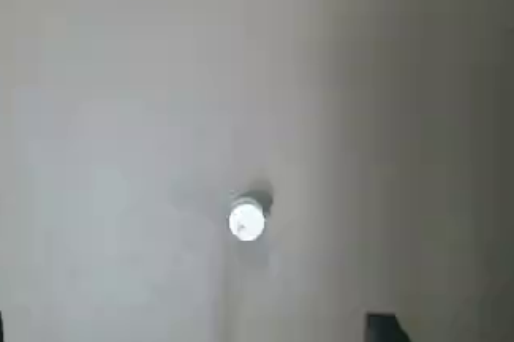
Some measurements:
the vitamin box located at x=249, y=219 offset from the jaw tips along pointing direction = 0.414m
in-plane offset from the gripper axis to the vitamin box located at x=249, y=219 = right: 0.028m, then down: 0.093m
